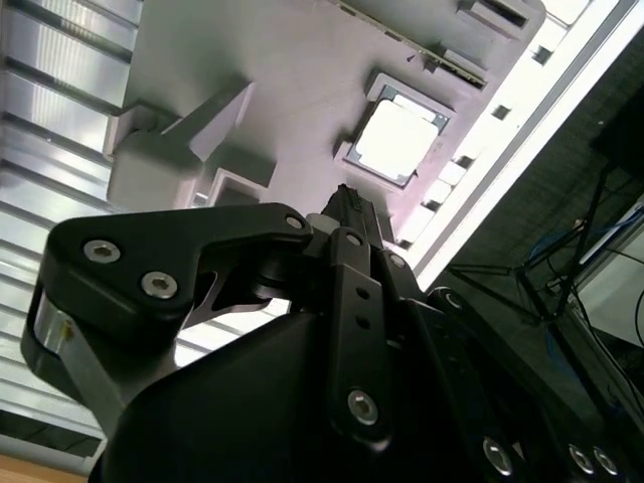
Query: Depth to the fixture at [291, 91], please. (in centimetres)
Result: 25.8
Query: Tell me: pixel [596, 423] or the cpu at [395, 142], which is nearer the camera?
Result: cpu at [395, 142]
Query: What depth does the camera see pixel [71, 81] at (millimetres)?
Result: 267
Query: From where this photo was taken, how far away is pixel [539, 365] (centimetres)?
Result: 158.6
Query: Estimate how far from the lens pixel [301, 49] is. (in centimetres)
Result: 24.5
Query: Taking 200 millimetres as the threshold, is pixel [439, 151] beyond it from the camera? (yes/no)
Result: yes
